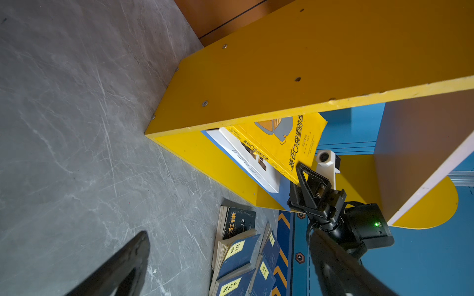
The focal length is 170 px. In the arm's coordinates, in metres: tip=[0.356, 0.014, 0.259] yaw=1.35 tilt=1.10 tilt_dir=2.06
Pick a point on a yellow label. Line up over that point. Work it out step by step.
Yellow label: pixel (237, 246)
Where the gripper would land: (78, 201)
Gap right in the picture ~ 0.362 m
Gap up in the picture ~ -0.161 m
Picture right, in the arm's axes = (cos(yaw), sin(yaw)) = (cos(1.35), sin(1.35)) = (0.219, 0.976)
Picture up, in the arm's axes = (-sin(yaw), cos(yaw)) = (-0.976, 0.219)
Move = gap right * picture right + gap up * picture up = 0.362 * (0.219, 0.976) + (-0.161) * (-0.976, 0.219) = (0.236, 0.318) m
Goal = tip + move = (0.356, 0.014) + (0.236, 0.318) = (0.592, 0.332) m
Length of the move = sqrt(0.236**2 + 0.318**2) = 0.396 m
Lined up before the move (within 0.02 m)? 0.396 >= 0.02, so no
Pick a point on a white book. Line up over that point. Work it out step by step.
White book: pixel (264, 173)
Where the gripper would land: (78, 201)
Gap right in the picture ~ 0.250 m
Gap up in the picture ~ 0.036 m
Picture right, in the arm's axes = (cos(yaw), sin(yaw)) = (cos(1.35), sin(1.35)) = (0.219, 0.976)
Picture up, in the arm's axes = (-sin(yaw), cos(yaw)) = (-0.976, 0.219)
Move = gap right * picture right + gap up * picture up = 0.250 * (0.219, 0.976) + 0.036 * (-0.976, 0.219) = (0.020, 0.252) m
Goal = tip + move = (0.356, 0.014) + (0.020, 0.252) = (0.376, 0.266) m
Length of the move = sqrt(0.020**2 + 0.252**2) = 0.253 m
Lined up before the move (within 0.02 m)? 0.253 >= 0.02, so no
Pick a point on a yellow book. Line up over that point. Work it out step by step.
Yellow book: pixel (284, 140)
Where the gripper would land: (78, 201)
Gap right in the picture ~ 0.203 m
Gap up in the picture ~ 0.089 m
Picture right, in the arm's axes = (cos(yaw), sin(yaw)) = (cos(1.35), sin(1.35)) = (0.219, 0.976)
Picture up, in the arm's axes = (-sin(yaw), cos(yaw)) = (-0.976, 0.219)
Move = gap right * picture right + gap up * picture up = 0.203 * (0.219, 0.976) + 0.089 * (-0.976, 0.219) = (-0.042, 0.218) m
Goal = tip + move = (0.356, 0.014) + (-0.042, 0.218) = (0.314, 0.232) m
Length of the move = sqrt((-0.042)**2 + 0.218**2) = 0.222 m
Lined up before the move (within 0.02 m)? 0.222 >= 0.02, so no
